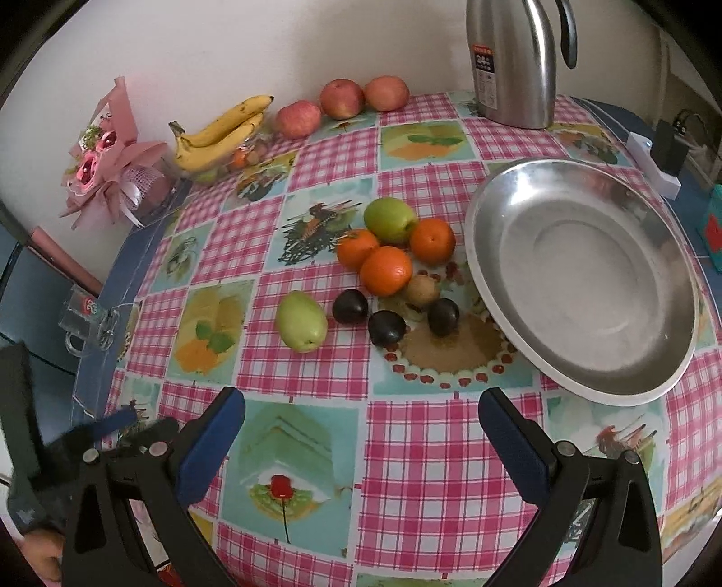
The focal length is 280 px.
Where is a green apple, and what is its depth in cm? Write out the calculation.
Location: (302, 324)
Edge pixels: (282, 340), (318, 304)
Span in pixels = √((318 − 282)² + (340 − 304)²) = 51 px
True span ≈ 3.8 cm
Depth = focal length × true span ÷ span in pixels = 280 × 3.8 ÷ 51 = 20.9 cm
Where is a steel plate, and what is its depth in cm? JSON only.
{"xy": [585, 278], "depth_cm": 17.4}
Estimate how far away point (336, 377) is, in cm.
20.5
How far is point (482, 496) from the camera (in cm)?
13.5
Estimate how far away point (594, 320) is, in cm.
15.8
